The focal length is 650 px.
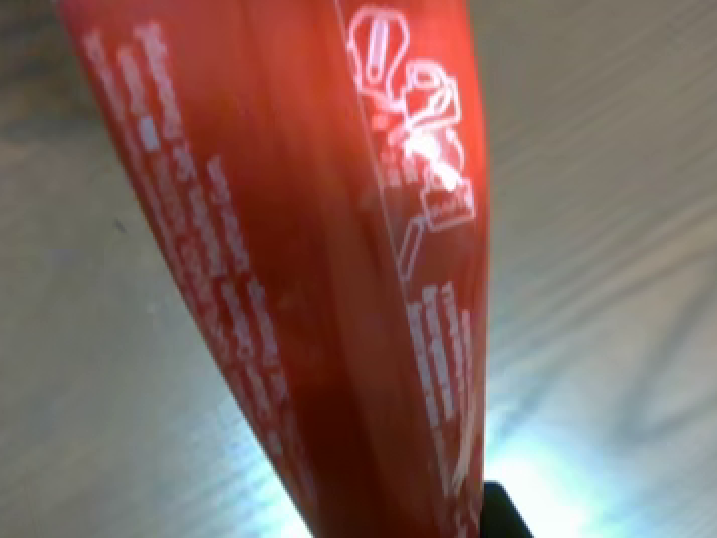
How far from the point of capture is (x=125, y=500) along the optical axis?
25.0 centimetres

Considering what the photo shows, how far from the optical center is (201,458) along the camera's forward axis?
0.25m

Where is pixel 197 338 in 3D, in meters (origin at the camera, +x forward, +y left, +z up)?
(0.250, 0.059, -0.026)

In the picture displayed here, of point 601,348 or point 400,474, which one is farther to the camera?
point 601,348

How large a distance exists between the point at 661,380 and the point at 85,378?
0.776 ft

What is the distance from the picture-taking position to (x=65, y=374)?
0.799 feet

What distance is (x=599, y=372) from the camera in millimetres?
274

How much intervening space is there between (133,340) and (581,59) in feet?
0.68

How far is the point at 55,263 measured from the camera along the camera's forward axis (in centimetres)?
24.1

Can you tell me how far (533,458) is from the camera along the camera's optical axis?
0.893 feet

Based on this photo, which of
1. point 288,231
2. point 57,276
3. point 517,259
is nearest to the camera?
point 288,231

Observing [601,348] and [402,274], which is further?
[601,348]

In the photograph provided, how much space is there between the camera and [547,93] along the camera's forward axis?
0.26 meters

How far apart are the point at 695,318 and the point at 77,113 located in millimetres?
263

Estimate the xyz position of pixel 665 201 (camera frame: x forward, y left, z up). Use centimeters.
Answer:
(27.2, -13.3, 2.9)

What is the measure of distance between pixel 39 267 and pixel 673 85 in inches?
10.24

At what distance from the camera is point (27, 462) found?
0.24m

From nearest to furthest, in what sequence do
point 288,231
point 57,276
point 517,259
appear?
point 288,231 < point 57,276 < point 517,259

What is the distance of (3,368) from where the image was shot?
0.790 ft

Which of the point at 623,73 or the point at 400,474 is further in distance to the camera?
the point at 623,73

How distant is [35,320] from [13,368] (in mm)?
19

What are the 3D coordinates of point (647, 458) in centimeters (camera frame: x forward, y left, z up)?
(28.0, -13.0, -8.5)

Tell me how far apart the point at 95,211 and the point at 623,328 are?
0.22 meters
